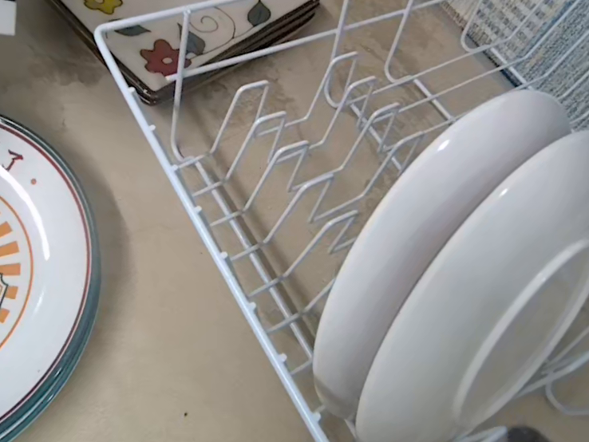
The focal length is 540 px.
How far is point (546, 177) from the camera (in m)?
0.231
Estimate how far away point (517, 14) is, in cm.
56.3
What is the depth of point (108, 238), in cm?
37.8
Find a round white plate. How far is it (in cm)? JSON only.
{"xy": [514, 124], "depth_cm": 24.6}
